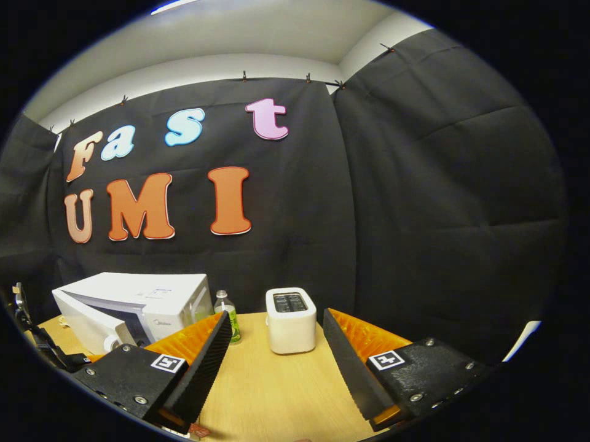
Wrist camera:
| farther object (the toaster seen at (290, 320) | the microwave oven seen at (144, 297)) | toaster |
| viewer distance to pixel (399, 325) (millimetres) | 597 |
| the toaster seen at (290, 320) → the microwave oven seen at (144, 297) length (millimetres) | 340 |
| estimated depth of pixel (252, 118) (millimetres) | 771 |
